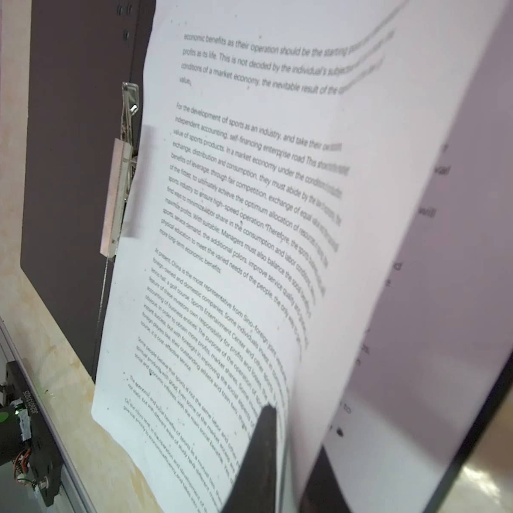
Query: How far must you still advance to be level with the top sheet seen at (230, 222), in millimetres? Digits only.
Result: 76
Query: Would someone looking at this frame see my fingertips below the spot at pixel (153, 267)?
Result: yes
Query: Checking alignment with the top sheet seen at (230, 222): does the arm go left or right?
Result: left
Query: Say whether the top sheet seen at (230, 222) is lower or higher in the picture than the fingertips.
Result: higher
